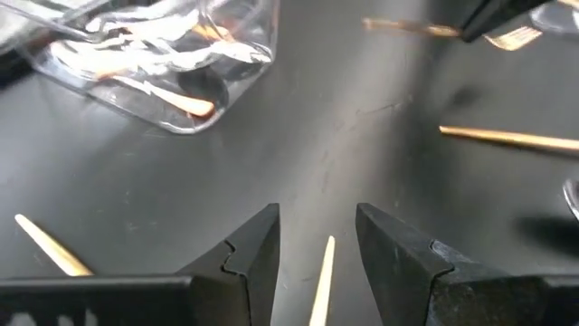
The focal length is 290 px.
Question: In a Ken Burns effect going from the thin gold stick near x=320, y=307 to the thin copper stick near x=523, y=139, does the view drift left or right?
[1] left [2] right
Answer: [2] right

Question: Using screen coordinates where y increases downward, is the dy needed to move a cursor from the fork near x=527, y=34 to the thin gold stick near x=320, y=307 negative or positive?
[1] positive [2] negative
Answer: [1] positive

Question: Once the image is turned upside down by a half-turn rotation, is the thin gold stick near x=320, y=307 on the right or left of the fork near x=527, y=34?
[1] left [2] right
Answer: [2] right

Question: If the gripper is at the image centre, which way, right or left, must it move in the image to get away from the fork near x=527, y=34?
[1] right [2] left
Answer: [2] left

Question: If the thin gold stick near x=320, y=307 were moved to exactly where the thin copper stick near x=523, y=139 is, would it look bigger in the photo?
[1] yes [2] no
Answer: [2] no

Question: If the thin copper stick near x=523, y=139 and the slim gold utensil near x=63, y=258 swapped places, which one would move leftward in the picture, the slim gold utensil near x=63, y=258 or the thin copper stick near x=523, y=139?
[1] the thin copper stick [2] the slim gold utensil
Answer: [1] the thin copper stick

